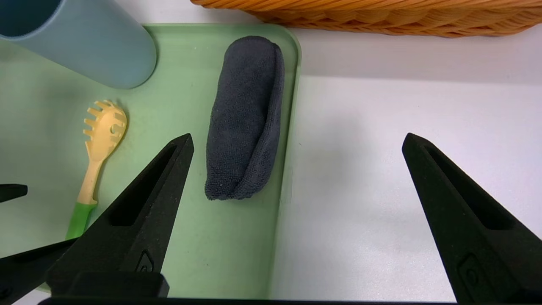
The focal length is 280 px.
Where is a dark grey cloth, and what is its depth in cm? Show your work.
Pixel: (245, 115)
Opposite edges: (235, 198), (257, 36)
Span in pixels = sqrt((257 - 235)**2 + (198 - 36)**2) = 163 px
Physical span ~ 12.5 cm
Distance from the camera = focal length * physical span / span in pixels = 280 * 12.5 / 163 = 21.5 cm
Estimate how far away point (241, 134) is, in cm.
19.7
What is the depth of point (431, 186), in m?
0.102
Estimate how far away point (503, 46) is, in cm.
23.1
